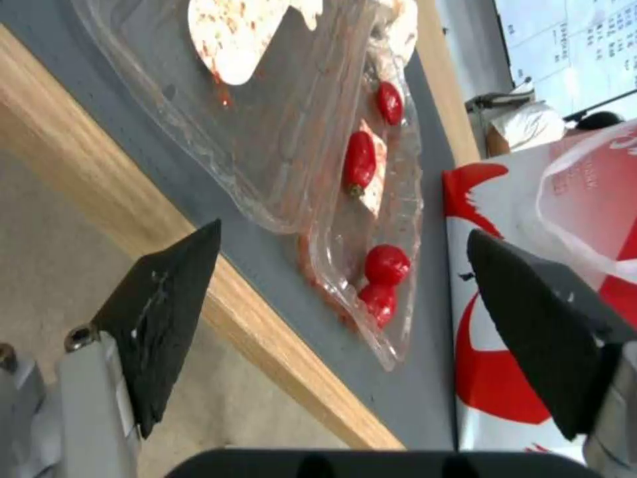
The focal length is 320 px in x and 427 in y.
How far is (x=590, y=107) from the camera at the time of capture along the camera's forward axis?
8.800 feet

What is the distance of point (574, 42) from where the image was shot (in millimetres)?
2454

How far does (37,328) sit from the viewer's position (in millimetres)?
610

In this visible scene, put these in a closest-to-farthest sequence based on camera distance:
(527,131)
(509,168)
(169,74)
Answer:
(169,74) → (509,168) → (527,131)

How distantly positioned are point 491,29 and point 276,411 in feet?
9.567

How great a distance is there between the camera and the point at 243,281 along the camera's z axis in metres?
0.150

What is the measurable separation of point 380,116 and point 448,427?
24.4 cm

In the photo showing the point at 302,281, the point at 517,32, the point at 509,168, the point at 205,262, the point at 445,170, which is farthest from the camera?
the point at 517,32

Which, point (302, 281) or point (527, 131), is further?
point (527, 131)

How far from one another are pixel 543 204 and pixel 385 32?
0.673 feet

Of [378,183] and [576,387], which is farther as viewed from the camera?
[378,183]

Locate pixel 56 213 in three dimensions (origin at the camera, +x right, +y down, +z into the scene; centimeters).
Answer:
(-54.3, -4.2, 66.2)

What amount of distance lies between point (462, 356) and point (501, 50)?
3.137 meters

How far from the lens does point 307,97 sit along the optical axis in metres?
0.204

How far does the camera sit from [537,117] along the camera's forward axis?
71.98 inches

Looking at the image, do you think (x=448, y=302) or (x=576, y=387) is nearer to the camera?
(x=576, y=387)

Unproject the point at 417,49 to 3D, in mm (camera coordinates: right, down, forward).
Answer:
(137, -198, 443)

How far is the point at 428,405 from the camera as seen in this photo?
296 millimetres

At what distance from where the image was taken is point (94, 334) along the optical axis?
0.072 metres

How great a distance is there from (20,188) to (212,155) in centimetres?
71.9

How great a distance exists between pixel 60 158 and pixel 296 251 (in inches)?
4.31

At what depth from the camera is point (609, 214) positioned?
279 millimetres

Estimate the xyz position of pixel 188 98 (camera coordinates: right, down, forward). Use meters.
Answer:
(-0.056, -0.046, 0.138)
